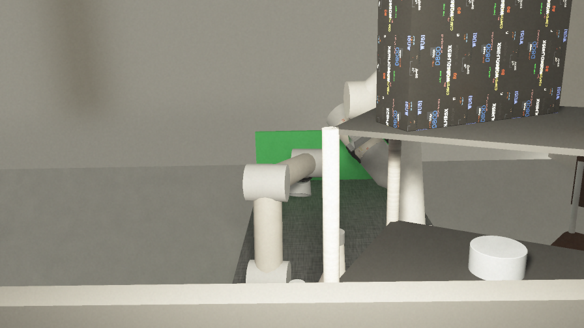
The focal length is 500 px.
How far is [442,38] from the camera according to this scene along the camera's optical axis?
0.442m

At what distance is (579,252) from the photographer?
1.904 ft

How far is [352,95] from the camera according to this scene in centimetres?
104.7

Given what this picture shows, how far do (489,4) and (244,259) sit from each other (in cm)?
101.5

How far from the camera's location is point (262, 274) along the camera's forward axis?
975 millimetres

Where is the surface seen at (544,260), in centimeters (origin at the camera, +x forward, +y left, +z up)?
(56.4, -28.3, -10.8)

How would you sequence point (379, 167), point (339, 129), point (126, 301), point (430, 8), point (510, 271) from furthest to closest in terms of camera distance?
point (379, 167), point (510, 271), point (339, 129), point (430, 8), point (126, 301)

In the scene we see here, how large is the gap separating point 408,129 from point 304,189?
39.57 inches

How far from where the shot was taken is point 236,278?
4.063 ft

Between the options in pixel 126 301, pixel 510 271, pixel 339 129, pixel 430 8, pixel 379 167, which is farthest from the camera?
pixel 379 167

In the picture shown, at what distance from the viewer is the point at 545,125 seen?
0.461 meters

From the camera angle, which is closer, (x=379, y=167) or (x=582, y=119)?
(x=582, y=119)

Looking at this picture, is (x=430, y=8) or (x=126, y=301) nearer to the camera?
(x=126, y=301)

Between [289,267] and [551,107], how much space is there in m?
0.617

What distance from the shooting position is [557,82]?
50.9cm

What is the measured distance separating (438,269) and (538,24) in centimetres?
26.9

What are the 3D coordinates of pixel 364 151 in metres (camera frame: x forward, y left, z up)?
(1.313, -0.188, 0.033)

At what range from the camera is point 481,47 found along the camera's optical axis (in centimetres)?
46.1

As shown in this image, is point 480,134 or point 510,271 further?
point 510,271

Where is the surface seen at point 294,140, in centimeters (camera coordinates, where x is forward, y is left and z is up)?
(194.2, -0.9, 9.2)

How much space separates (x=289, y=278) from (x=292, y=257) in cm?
33.6

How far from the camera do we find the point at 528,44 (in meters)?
0.482

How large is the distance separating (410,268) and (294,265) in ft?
2.515
